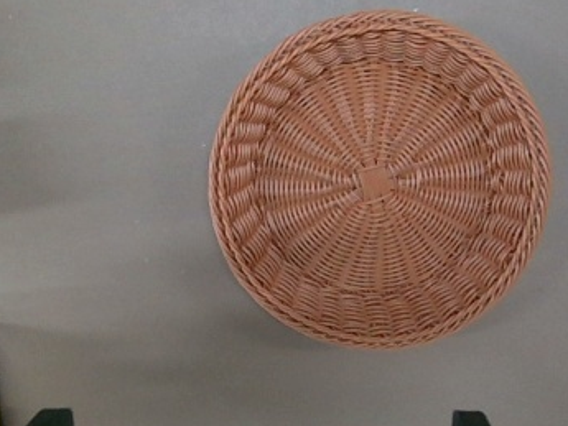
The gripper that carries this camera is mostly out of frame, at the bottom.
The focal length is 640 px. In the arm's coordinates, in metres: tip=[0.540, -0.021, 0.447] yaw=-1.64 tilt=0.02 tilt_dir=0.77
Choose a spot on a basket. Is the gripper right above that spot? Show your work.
Basket: at (379, 166)
Where the gripper would land: (308, 201)
Error right in the picture ≈ 0.066 m
Error up in the picture ≈ 0.032 m
Picture right, in the arm's axes = (cos(yaw), sin(yaw)) = (cos(-1.64), sin(-1.64)) = (-0.069, -0.998)
Picture up, in the arm's axes = (-sin(yaw), cos(yaw)) = (0.998, -0.069)
Move = error right × picture right + error up × picture up = 0.066 × (-0.069, -0.998) + 0.032 × (0.998, -0.069) = (0.027, -0.068) m
New position = tip + move = (0.540, -0.021) + (0.027, -0.068) = (0.567, -0.089) m
Length of the move = √(0.027² + (-0.068)²) = 0.073 m
Lined up (within 0.02 m)? 0.073 ≥ 0.02, so no
